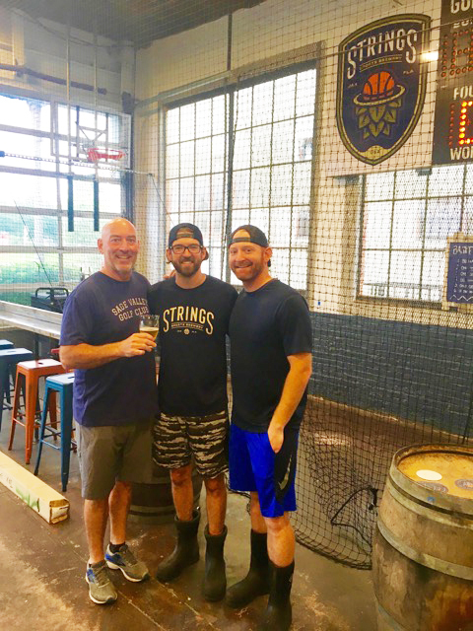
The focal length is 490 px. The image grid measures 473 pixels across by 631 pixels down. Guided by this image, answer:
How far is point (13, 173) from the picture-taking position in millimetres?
6121

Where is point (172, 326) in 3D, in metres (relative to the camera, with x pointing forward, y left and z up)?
(2.08, 0.27, -0.05)

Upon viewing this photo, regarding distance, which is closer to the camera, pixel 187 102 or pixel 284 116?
pixel 284 116

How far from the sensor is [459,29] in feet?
11.5

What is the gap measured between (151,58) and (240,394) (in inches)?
252

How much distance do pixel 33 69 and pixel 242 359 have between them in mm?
5976

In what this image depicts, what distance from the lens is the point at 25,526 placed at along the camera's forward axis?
8.58 feet

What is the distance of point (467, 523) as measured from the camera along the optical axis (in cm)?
141

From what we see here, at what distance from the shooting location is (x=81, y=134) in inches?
260

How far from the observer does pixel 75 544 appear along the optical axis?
2.47 metres

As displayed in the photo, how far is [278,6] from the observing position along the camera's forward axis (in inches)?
206

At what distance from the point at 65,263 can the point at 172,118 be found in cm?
249

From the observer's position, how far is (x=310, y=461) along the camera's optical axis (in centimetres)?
355

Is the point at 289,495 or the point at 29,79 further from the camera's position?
the point at 29,79

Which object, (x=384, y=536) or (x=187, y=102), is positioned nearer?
(x=384, y=536)

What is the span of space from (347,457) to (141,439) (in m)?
2.09

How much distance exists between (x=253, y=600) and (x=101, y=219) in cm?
599

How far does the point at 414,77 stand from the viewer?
13.5 ft

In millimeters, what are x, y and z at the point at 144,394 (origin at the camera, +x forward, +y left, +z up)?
(2123, 398, -343)

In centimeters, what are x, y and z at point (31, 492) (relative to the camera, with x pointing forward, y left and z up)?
(279, 116, -100)

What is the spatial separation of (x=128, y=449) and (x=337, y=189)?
3643 mm

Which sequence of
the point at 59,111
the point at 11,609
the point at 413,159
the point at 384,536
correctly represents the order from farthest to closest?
the point at 59,111 → the point at 413,159 → the point at 11,609 → the point at 384,536

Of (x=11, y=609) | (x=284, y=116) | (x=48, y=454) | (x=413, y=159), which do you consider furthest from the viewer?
(x=284, y=116)
